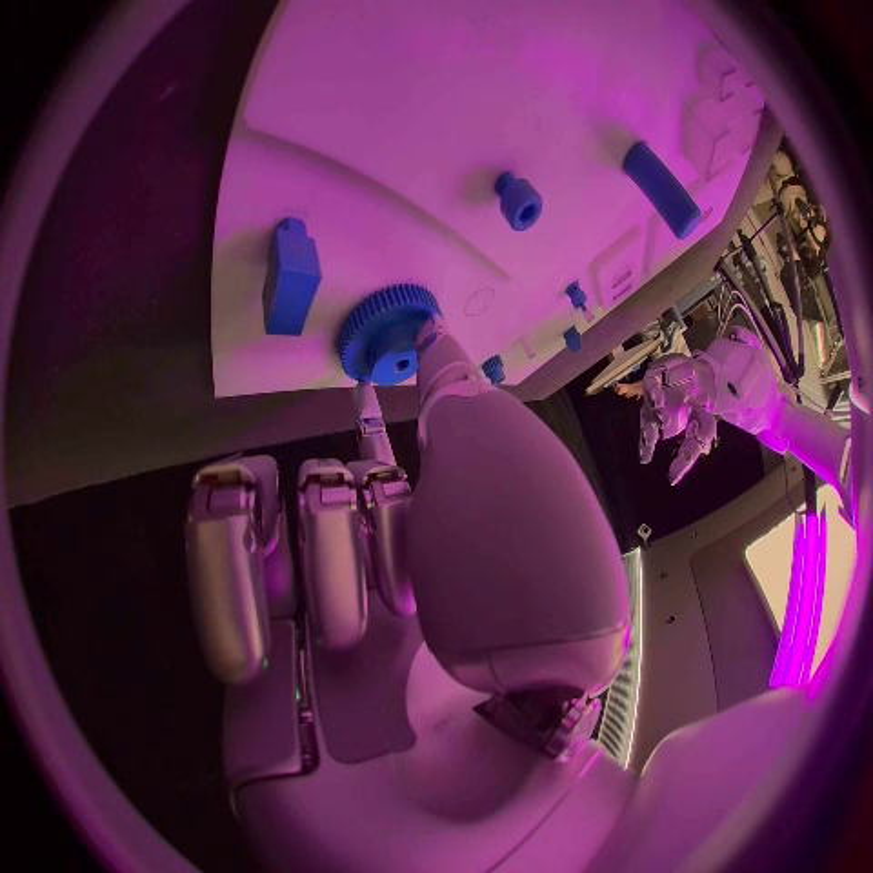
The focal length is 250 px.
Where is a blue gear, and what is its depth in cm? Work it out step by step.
Location: (382, 335)
Opposite edges: (364, 383), (404, 284)
Apparent size = sqrt((404 - 364)**2 + (383 - 284)**2) = 107 px
True size ~ 5.2 cm
Depth = focal length * true size / apparent size = 250 * 5.2 / 107 = 12.1 cm
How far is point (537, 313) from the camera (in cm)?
19.5
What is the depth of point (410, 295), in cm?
10.9
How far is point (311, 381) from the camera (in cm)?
14.1
